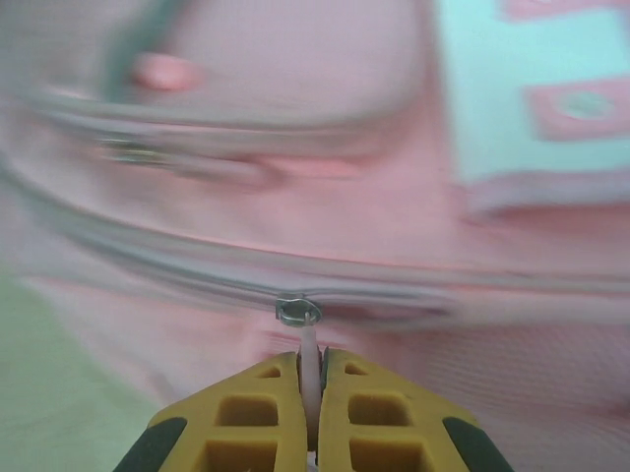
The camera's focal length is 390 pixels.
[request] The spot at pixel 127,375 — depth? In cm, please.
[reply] Approximately 21.8 cm.
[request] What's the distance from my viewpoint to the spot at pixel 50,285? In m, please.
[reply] Around 0.256 m.
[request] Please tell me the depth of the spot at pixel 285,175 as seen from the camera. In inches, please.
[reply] 8.8 in.
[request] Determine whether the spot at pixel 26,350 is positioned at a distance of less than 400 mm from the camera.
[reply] Yes.
